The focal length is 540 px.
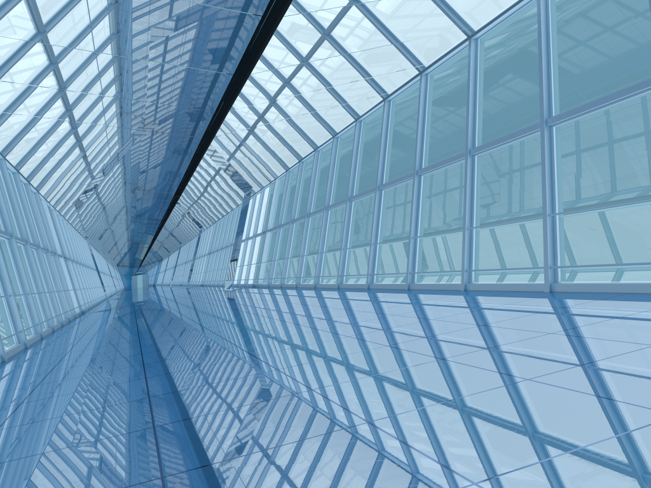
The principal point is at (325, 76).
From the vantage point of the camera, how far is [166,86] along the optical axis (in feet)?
28.3

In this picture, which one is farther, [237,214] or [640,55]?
[640,55]

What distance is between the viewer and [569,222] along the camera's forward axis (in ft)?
148

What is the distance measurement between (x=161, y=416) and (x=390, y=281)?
31.0m

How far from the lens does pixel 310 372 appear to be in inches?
164

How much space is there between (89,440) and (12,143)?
37.2 feet

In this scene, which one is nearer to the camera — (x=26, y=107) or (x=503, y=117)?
(x=26, y=107)

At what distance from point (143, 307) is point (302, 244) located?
6.09m

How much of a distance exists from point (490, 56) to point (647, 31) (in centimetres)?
1789

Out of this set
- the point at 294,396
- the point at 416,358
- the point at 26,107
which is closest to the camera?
the point at 294,396

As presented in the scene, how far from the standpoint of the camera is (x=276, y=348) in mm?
5555

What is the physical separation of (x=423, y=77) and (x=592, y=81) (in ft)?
150

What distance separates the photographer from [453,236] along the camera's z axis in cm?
3758

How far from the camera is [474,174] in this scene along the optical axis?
9440 millimetres

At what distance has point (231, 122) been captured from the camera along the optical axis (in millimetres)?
10818

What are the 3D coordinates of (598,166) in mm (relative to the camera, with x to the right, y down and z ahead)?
(24509, 8122, 48314)

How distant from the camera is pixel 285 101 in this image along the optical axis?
34.9 feet

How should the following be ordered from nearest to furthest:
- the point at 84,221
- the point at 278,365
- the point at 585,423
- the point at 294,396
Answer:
1. the point at 585,423
2. the point at 294,396
3. the point at 278,365
4. the point at 84,221

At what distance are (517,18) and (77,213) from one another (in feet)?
142

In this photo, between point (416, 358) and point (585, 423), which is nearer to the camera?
point (585, 423)

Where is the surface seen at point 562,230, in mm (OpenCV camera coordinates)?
(19527, 12703, 44383)

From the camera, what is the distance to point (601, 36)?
53430 mm

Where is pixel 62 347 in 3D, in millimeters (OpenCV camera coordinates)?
(-4328, 4472, 8861)
